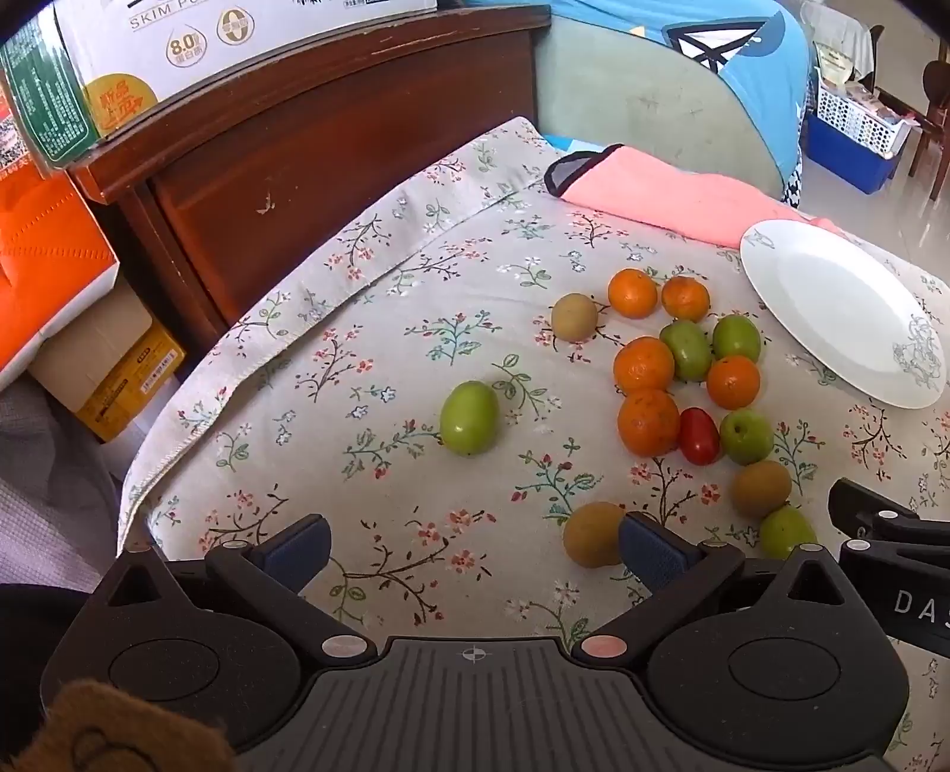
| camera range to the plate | 259 millimetres |
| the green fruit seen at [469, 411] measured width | 27 millimetres |
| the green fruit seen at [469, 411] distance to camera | 205 millimetres |
